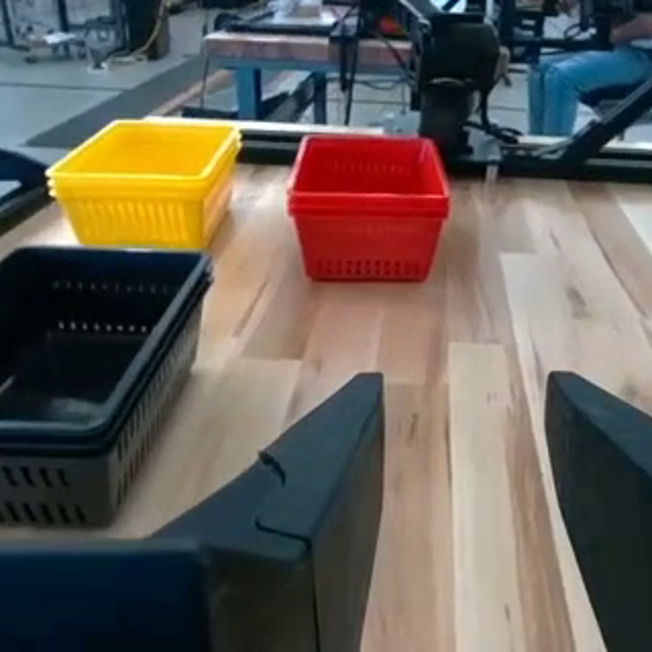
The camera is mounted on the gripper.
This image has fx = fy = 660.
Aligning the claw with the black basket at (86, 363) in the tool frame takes 7.6 inches to the left and 4.2 inches down.
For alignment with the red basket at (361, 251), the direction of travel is left.
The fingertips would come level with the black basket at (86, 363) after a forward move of 9.2 inches.
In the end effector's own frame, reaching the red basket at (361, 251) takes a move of 2.0 inches to the left, 3.1 inches down and 14.2 inches forward.
